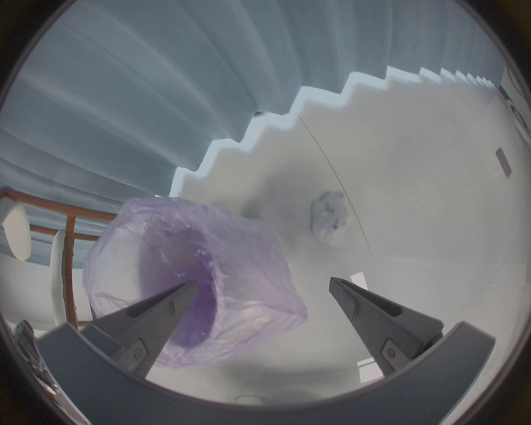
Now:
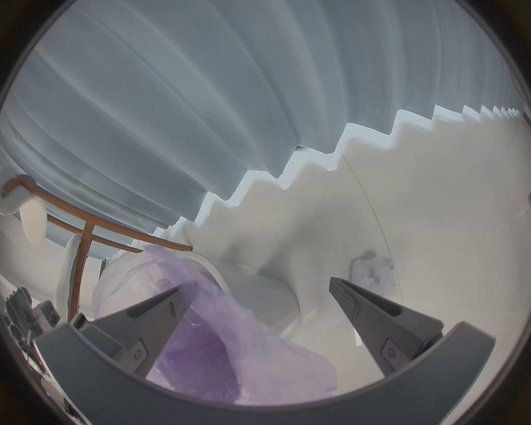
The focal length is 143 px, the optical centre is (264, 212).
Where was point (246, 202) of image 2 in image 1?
[214, 170]
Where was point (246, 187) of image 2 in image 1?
[213, 157]
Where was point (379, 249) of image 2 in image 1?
[335, 191]
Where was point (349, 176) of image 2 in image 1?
[305, 133]
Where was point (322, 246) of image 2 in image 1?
[285, 195]
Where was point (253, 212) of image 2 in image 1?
[221, 178]
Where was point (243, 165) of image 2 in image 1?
[207, 135]
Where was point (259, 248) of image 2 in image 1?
[230, 208]
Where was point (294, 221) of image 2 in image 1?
[258, 179]
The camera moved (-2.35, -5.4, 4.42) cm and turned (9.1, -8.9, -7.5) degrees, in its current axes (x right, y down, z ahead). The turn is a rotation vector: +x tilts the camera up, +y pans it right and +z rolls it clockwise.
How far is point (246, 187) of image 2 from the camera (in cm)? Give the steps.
In image 1: (213, 157)
Lens distortion: small
Corrected for the turn = (213, 157) rotated by (-9.1, 8.9, 7.5) degrees = (244, 179)
Parallax in y = 179 - 187 = -8 px, too small to triangulate
Depth by eye ≈ 52.4 cm
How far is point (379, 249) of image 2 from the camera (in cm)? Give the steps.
In image 1: (335, 191)
Lens distortion: too large to triangulate
Depth by eye ≈ 25.5 cm
